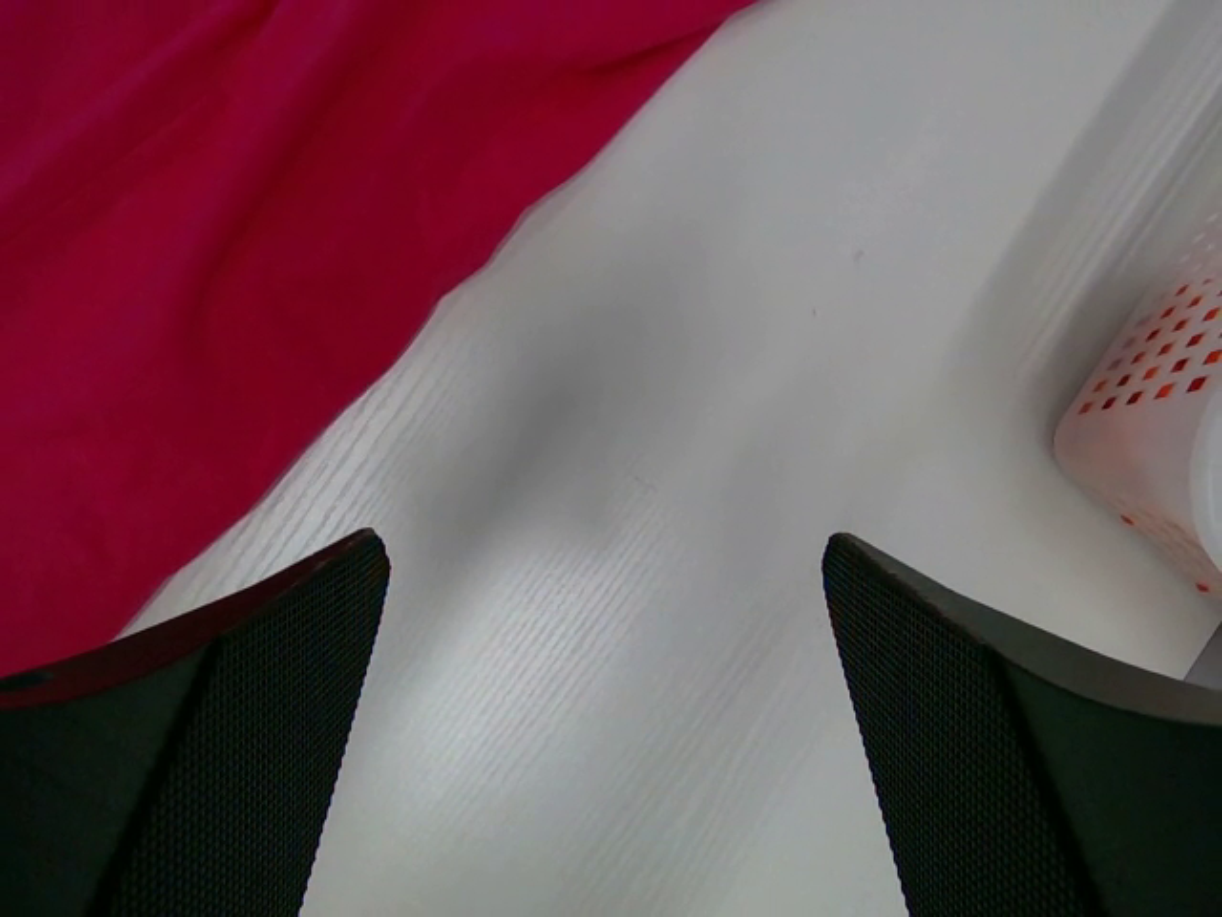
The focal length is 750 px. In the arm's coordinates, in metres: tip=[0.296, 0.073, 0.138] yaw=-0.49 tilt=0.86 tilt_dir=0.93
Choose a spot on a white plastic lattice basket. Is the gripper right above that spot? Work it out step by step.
White plastic lattice basket: at (1138, 434)
Going straight down, the gripper lands at: (545, 499)
Error right in the image ~ 0.191 m
Error up in the image ~ 0.025 m
Image right, in the arm's axes = (cos(yaw), sin(yaw)) = (cos(-0.49), sin(-0.49)) = (0.882, -0.471)
Image up, in the arm's axes = (-sin(yaw), cos(yaw)) = (0.471, 0.882)
Move = error right * image right + error up * image up = 0.191 * (0.882, -0.471) + 0.025 * (0.471, 0.882) = (0.180, -0.068) m
Target = tip + move = (0.296, 0.073) + (0.180, -0.068) = (0.476, 0.005) m
Length of the move = sqrt(0.180**2 + (-0.068)**2) = 0.192 m
Lined up (within 0.02 m)? 0.192 >= 0.02, so no
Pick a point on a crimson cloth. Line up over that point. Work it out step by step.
Crimson cloth: at (249, 186)
Going straight down, the gripper lands at: (545, 499)
Error right in the image ~ -0.095 m
Error up in the image ~ 0.100 m
Image right, in the arm's axes = (cos(yaw), sin(yaw)) = (cos(-0.49), sin(-0.49)) = (0.882, -0.471)
Image up, in the arm's axes = (-sin(yaw), cos(yaw)) = (0.471, 0.882)
Move = error right * image right + error up * image up = -0.095 * (0.882, -0.471) + 0.100 * (0.471, 0.882) = (-0.037, 0.133) m
Target = tip + move = (0.296, 0.073) + (-0.037, 0.133) = (0.259, 0.206) m
Length of the move = sqrt((-0.037)**2 + 0.133**2) = 0.138 m
Lined up before moving (within 0.02 m)? 0.138 >= 0.02, so no
